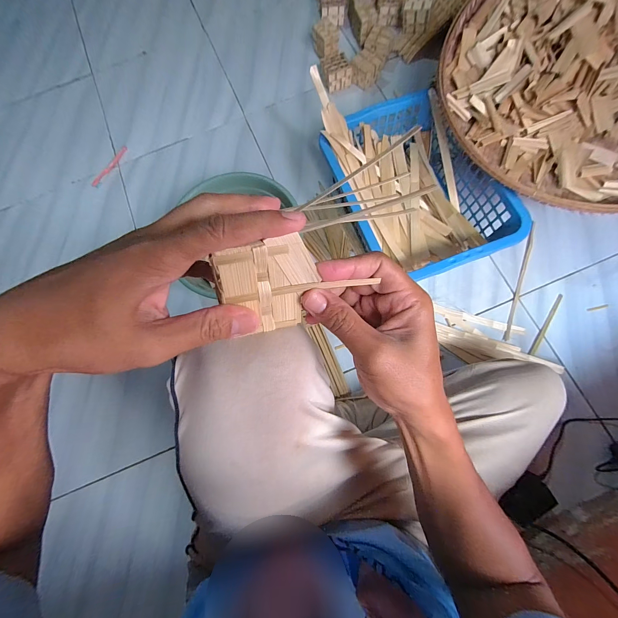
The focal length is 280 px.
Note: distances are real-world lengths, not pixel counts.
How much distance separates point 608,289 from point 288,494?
79.9cm

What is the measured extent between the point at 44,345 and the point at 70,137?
0.989 m

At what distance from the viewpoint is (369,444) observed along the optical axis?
36.6cm

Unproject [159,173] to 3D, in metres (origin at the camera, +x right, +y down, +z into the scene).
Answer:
(-0.409, -0.371, 0.769)

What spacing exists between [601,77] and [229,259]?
86.7cm

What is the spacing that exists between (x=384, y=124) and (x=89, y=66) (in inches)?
36.94

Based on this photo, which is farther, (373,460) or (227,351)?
(373,460)

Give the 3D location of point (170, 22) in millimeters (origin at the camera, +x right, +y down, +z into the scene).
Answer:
(-448, -929, 907)

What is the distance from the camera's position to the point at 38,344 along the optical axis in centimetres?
13.6

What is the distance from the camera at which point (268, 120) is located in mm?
796

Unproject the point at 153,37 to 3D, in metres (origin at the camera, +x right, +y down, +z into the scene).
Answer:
(-0.499, -0.872, 0.900)

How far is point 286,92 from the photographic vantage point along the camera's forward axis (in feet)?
2.687

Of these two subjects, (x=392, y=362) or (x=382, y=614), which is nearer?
(x=392, y=362)

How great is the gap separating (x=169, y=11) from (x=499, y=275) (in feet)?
4.253

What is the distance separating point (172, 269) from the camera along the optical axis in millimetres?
154

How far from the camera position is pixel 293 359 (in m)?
0.204

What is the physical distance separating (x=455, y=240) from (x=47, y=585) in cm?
111.8

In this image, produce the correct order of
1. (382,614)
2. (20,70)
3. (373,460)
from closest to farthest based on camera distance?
1. (382,614)
2. (373,460)
3. (20,70)

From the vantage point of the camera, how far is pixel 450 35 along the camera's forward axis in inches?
22.60

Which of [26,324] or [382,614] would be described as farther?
[382,614]

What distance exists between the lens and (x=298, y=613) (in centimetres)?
22.2

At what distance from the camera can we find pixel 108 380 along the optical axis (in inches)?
26.01

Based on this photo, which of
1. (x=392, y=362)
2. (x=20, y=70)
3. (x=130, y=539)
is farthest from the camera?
(x=20, y=70)
